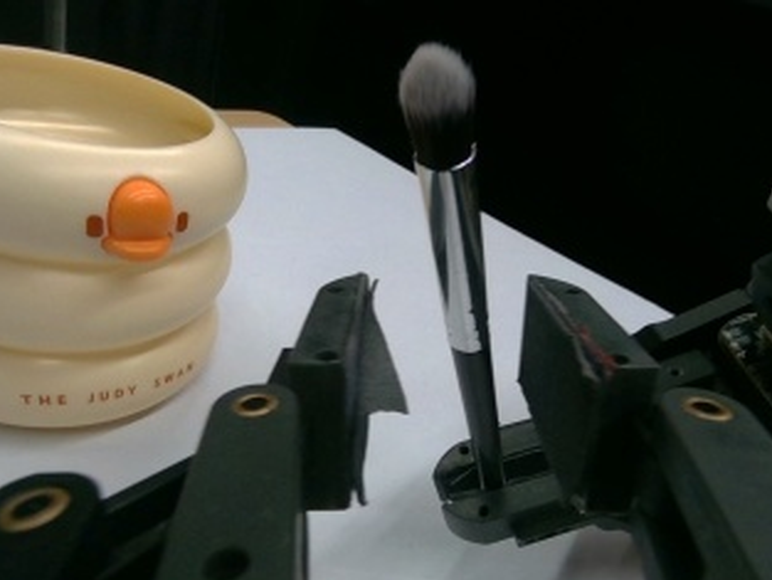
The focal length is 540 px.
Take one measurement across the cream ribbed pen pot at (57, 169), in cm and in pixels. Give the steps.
Real span ≈ 12.6 cm
Edge pixels: (59, 53), (59, 425)
Span in pixels = 425 - 53 = 372 px
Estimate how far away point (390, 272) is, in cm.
35.0
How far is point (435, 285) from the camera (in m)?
0.358
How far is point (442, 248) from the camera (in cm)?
8.2
